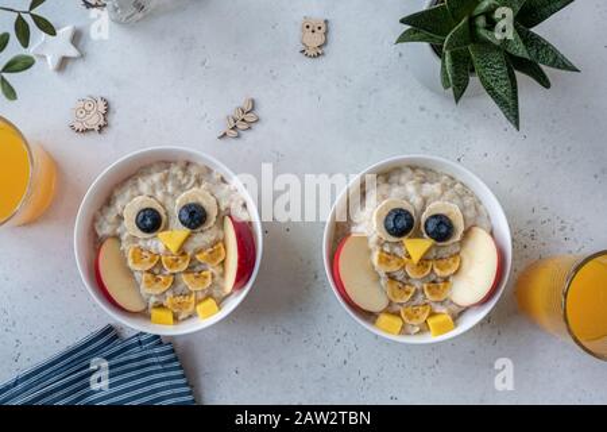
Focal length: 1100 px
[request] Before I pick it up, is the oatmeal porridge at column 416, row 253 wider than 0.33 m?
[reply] no
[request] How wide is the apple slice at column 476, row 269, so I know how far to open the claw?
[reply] Probably around 0.033 m.
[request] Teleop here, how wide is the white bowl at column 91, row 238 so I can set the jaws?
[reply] 0.151 m wide.
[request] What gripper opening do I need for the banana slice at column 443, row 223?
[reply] Best guess: 0.034 m.
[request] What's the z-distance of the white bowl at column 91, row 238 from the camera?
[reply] I'd say 0.897 m.
